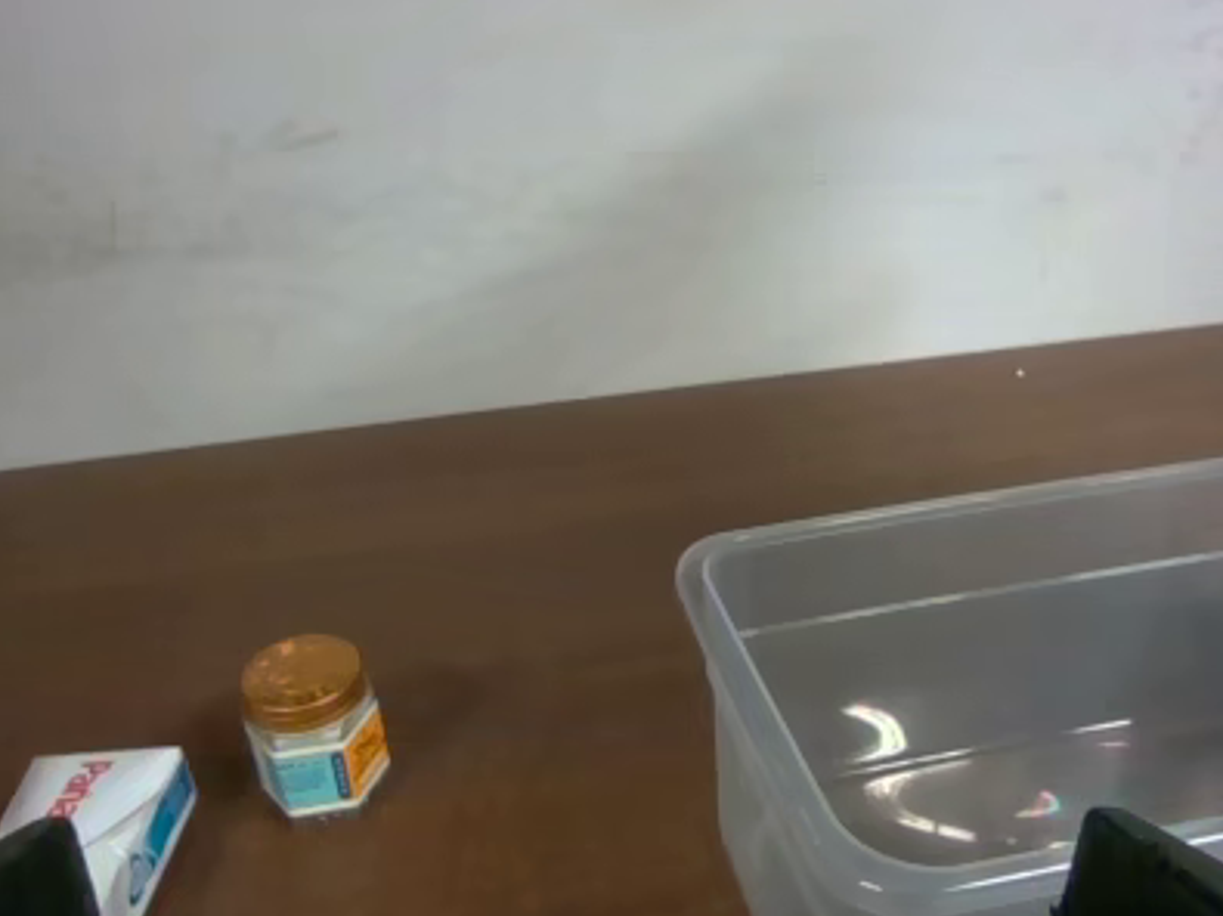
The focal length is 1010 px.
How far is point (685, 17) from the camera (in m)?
0.548
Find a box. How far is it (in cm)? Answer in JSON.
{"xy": [1023, 654], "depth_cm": 32.2}
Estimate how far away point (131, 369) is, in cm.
58.3
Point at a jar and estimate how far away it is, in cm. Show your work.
Pixel: (314, 722)
Opposite edges: (290, 638), (336, 812)
Size in the image = √((336 - 290)² + (812 - 638)²) = 180 px
Physical size ≈ 5.9 cm
Distance = focal length · physical size / size in the image = 1010 · 5.9 / 180 = 33.1 cm
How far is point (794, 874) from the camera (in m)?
0.213
